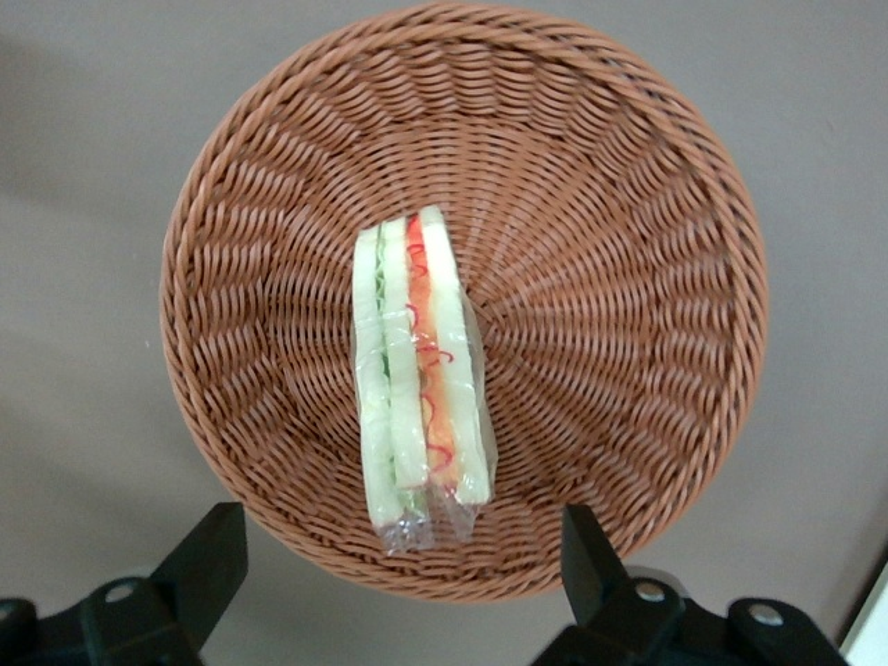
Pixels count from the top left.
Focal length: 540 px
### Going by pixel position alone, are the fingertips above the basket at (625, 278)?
no

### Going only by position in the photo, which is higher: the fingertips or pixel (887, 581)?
the fingertips

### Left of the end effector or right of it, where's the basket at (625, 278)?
right

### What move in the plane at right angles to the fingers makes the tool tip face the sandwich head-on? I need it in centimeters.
right: 0.1 centimetres, up: 3.2 centimetres

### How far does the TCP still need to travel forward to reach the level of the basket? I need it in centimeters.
roughly 13.6 centimetres

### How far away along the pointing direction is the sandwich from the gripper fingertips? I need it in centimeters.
roughly 6.2 centimetres

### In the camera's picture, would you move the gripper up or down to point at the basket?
up

